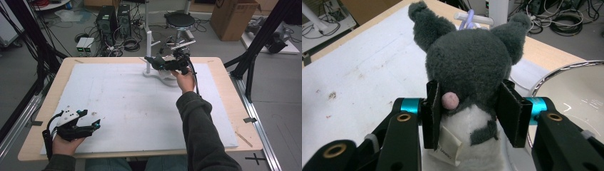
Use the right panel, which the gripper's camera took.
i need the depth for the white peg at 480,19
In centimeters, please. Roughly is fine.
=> 16 cm.
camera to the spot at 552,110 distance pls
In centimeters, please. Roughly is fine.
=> 7 cm.
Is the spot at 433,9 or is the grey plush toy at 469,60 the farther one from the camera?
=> The spot at 433,9.
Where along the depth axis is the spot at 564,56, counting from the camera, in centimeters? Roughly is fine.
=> 31 cm.
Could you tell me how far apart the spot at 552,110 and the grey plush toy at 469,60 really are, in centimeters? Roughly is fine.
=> 5 cm.
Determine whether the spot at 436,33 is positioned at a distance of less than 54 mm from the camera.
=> No.
